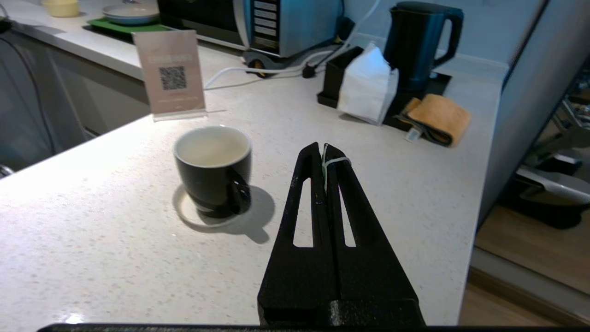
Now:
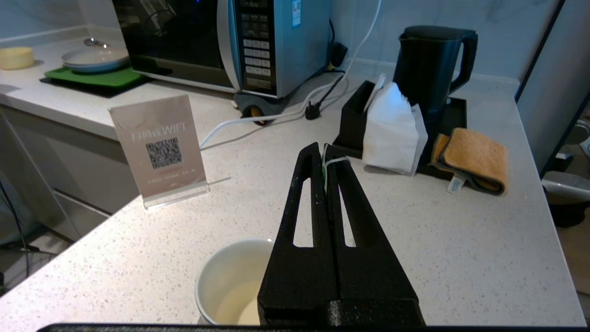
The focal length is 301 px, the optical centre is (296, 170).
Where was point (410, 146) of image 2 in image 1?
[378, 98]
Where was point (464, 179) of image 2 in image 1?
[421, 131]
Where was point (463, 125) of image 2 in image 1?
[439, 94]
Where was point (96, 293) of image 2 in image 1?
[109, 166]
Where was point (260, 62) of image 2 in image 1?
[267, 22]
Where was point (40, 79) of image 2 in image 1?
[83, 26]
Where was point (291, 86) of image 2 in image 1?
[294, 49]
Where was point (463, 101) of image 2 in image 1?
[449, 77]
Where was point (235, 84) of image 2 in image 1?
[245, 42]
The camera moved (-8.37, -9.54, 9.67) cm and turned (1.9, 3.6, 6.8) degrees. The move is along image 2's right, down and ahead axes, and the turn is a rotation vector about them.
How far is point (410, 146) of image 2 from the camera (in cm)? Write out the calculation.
In image 1: (378, 98)
Lens distortion: small
Without the rotation = (378, 98) rotated by (-1.9, -3.6, -6.8) degrees = (349, 102)
Disparity in x = 349 - 410 = -61 px
Pixels from centre = 349 - 296 = 53 px
Depth = (focal length · move right - pixels from centre · move ahead) / disparity = (301 · (-8.37) - 53 · 9.67) / (-61) = (-2519.37 - 512.51) / (-61) = -3031.88 / (-61) = 49.7 cm
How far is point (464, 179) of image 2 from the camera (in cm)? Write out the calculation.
In image 1: (421, 131)
Lens distortion: small
Without the rotation = (421, 131) rotated by (-1.9, -3.6, -6.8) degrees = (394, 129)
Disparity in x = 394 - 464 = -70 px
Pixels from centre = 394 - 296 = 98 px
Depth = (focal length · move right - pixels from centre · move ahead) / disparity = (301 · (-8.37) - 98 · 9.67) / (-70) = (-2519.37 - 947.66) / (-70) = -3467.03 / (-70) = 49.5 cm
